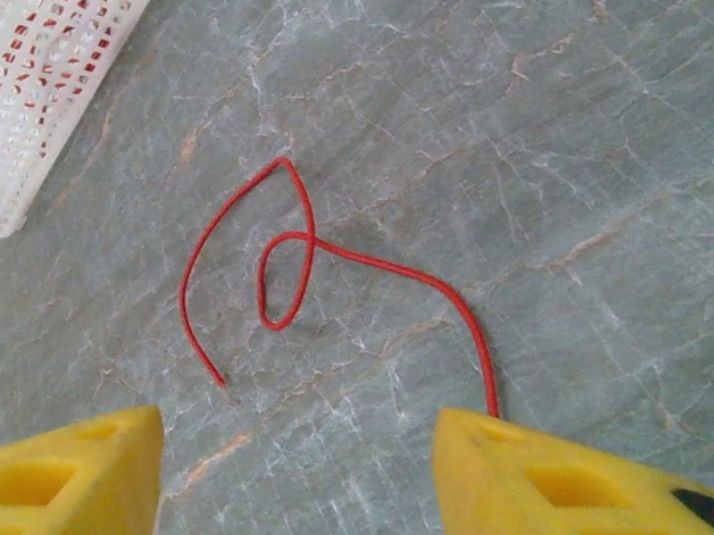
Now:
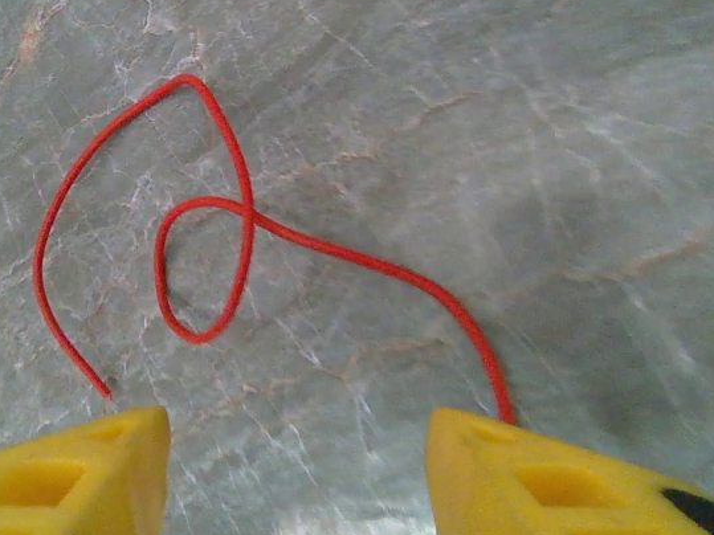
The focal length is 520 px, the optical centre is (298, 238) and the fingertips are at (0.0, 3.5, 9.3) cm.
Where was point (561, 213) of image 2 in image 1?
[520, 222]
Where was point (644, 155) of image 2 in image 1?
[570, 176]
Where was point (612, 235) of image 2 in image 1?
[555, 233]
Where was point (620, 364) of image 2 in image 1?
[568, 326]
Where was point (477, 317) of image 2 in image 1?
[468, 302]
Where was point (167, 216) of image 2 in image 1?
[264, 250]
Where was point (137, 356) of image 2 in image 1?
[243, 356]
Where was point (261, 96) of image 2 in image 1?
[328, 167]
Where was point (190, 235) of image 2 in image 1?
[282, 265]
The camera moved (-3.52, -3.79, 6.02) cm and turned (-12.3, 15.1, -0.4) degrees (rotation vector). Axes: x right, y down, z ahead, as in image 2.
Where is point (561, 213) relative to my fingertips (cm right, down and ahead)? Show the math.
Match in image 1: (520, 222)
Lens distortion: small
Corrected for the turn = (520, 222) rotated by (12.3, -15.1, 0.4) degrees = (375, 114)
Parallax in x = 375 − 561 = -186 px
Pixels from centre = 375 − 298 = 77 px
Depth = (focal length × move right − pixels from centre × move ahead) / parallax = (520 × (-3.52) − 77 × 6.02) / (-186) = (-1830.4 − 463.54) / (-186) = -2293.94 / (-186) = 12.3 cm
Right of the camera = (x − centre x) × depth / focal length = (561 − 298) × 12.3 / 520 = 6.2 cm
Down from the camera = (y − centre y) × depth / focal length = (213 − 238) × 12.3 / 520 = -0.6 cm
Offset = (right, down, depth) − fingertips = (6.2, -0.6, 12.3) − (0.0, 3.5, 9.3) = (6.2, -4.1, 3.0) cm
Would closing now pinch that exact spot? no
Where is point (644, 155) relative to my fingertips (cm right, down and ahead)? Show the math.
Match in image 1: (570, 176)
Lens distortion: small
Corrected for the turn = (570, 176) rotated by (12.3, -15.1, 0.4) degrees = (422, 71)
Parallax in x = 422 − 644 = -222 px
Pixels from centre = 422 − 298 = 124 px
Depth = (focal length × move right − pixels from centre × move ahead) / parallax = (520 × (-3.52) − 124 × 6.02) / (-222) = (-1830.4 − 746.48) / (-222) = -2576.88 / (-222) = 11.6 cm
Right of the camera = (x − centre x) × depth / focal length = (644 − 298) × 11.6 / 520 = 7.7 cm
Down from the camera = (y − centre y) × depth / focal length = (155 − 238) × 11.6 / 520 = -1.9 cm
Offset = (right, down, depth) − fingertips = (7.7, -1.9, 11.6) − (0.0, 3.5, 9.3) = (7.7, -5.4, 2.3) cm
Would closing now pinch that exact spot? no
